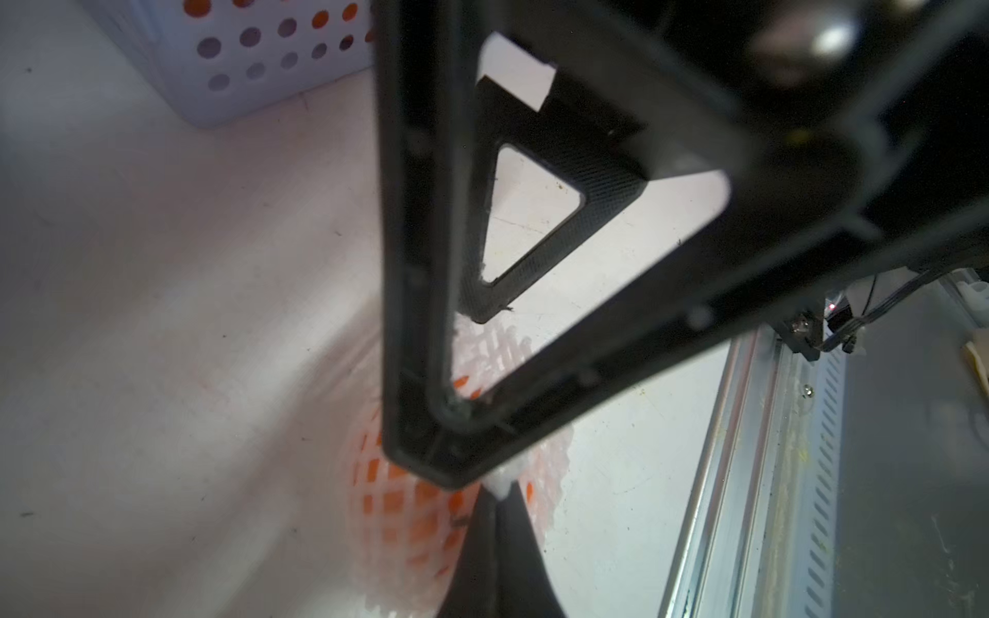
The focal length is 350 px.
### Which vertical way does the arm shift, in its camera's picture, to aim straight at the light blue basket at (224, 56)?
up

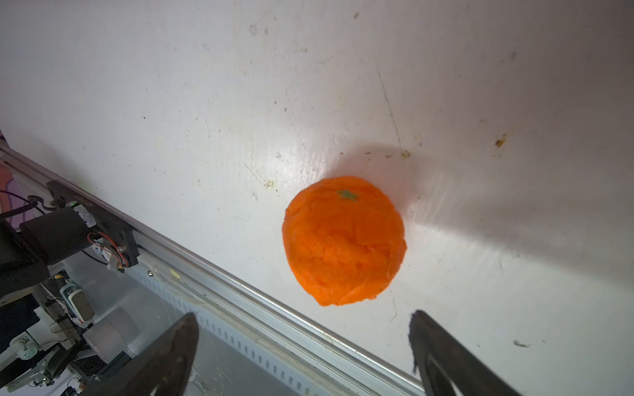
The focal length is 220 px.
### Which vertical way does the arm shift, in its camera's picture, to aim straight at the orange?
up

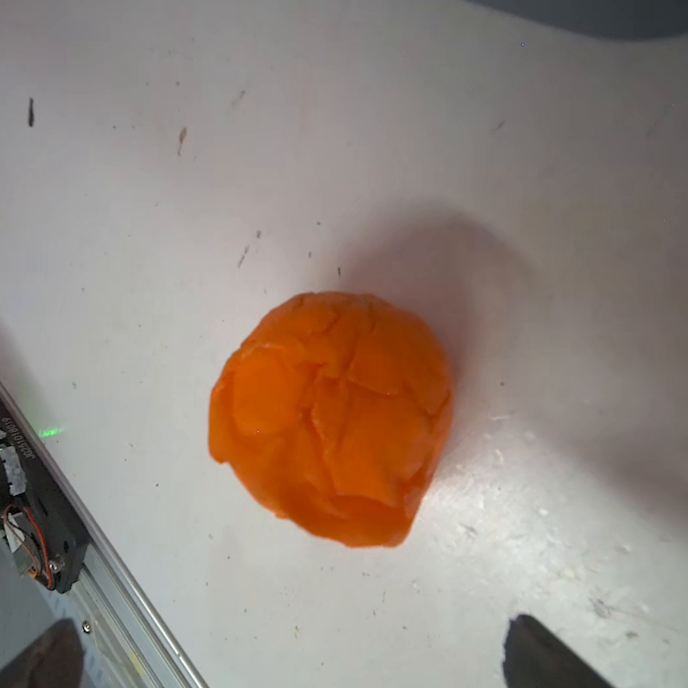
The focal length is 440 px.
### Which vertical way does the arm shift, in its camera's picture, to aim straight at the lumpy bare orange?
up

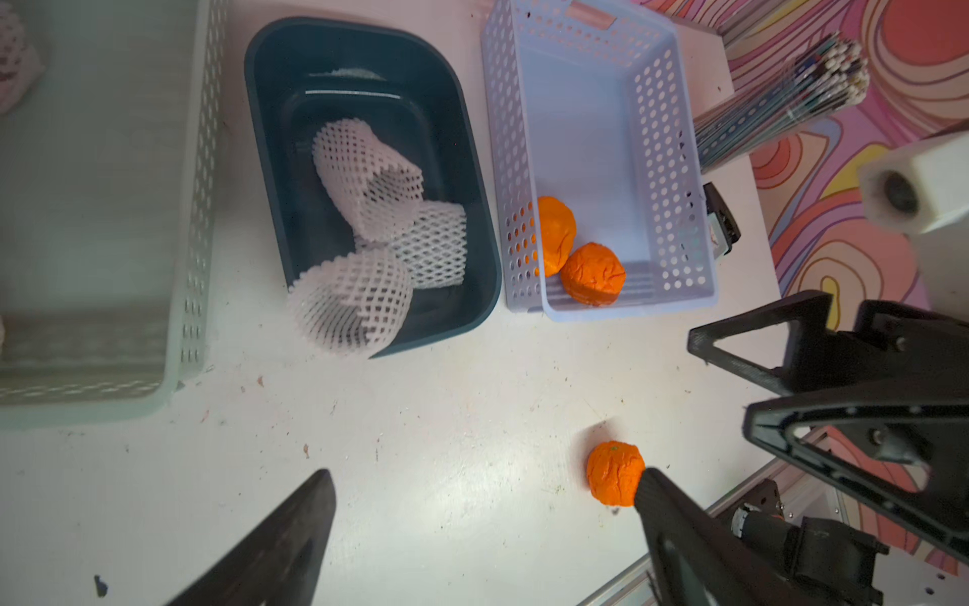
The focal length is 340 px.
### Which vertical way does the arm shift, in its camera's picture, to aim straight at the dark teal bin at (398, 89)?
up

